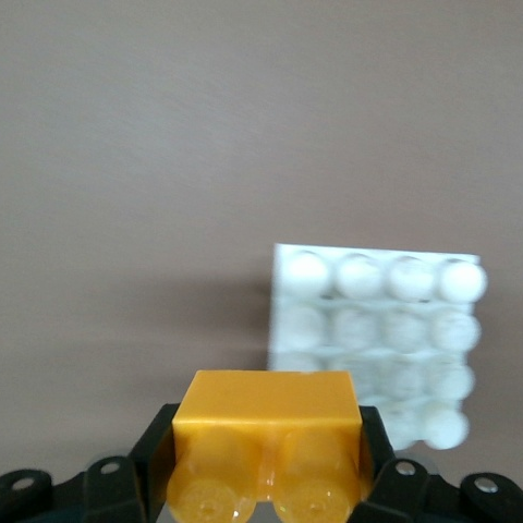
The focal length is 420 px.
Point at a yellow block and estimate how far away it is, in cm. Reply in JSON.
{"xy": [263, 436], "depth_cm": 13.8}
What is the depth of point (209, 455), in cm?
12.7
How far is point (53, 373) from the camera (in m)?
0.25
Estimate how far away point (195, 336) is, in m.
0.26
